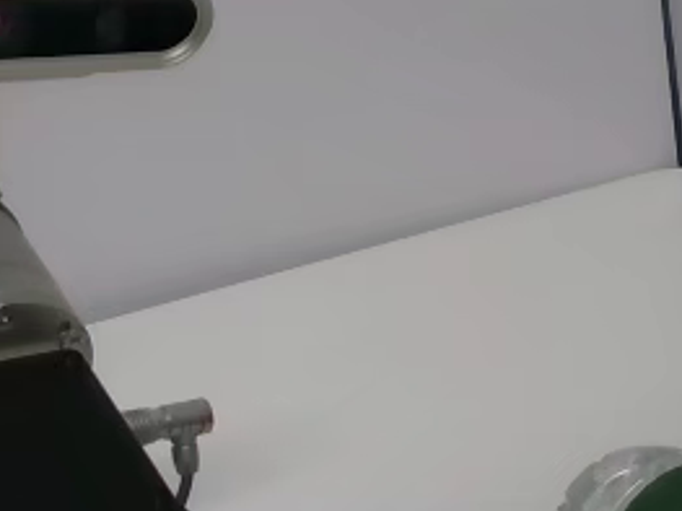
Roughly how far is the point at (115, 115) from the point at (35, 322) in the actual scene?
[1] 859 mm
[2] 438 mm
2
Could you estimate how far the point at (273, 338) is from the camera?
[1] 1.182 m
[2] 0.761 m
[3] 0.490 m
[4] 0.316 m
2
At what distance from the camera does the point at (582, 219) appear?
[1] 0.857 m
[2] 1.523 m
1
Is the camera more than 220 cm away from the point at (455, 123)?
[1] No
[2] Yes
1
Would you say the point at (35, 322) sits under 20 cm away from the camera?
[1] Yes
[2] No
2
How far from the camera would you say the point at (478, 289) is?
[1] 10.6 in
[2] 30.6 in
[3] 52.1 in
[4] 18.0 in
2
